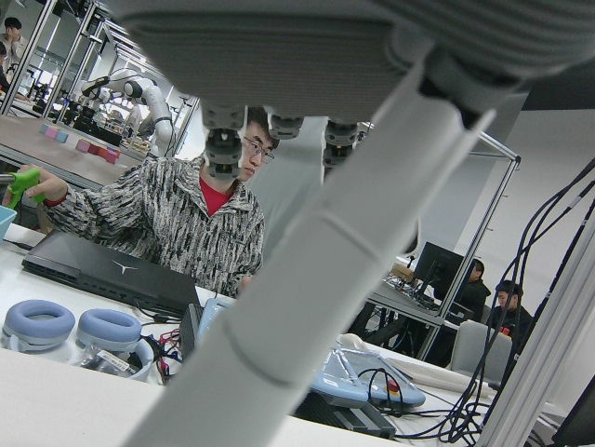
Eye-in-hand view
How much distance separates the camera from pixel (261,233) (m)?
Answer: Maybe 1.54 m.
Okay, pixel (444,27) versus pixel (129,186): which one's closer to the camera?
Answer: Pixel (444,27) is nearer the lens.
Straight-line distance, pixel (108,223) to pixel (489,100) (m)?
Answer: Just about 1.39 m.
From where the camera sits, does pixel (169,66) lie nearer than pixel (240,240)? Return a boolean.
Answer: true
Less than 0.18 m from the camera: is that where pixel (489,100) is? Return a boolean.
Answer: true
Determine whether pixel (108,223) is positioned at a distance of less than 0.6 m from the camera. Return a boolean.
Answer: false
Let me check the distance from pixel (129,186) to pixel (240,240). I need it in m.
Answer: ~0.39 m
